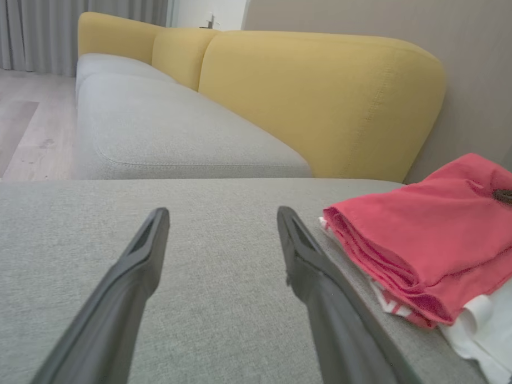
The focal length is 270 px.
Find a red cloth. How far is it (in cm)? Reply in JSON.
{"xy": [438, 241], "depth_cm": 24.6}
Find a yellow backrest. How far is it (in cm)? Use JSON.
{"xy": [342, 93], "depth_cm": 69.0}
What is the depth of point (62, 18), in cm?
270.4
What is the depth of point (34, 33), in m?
2.66
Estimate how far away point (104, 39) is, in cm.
226.0
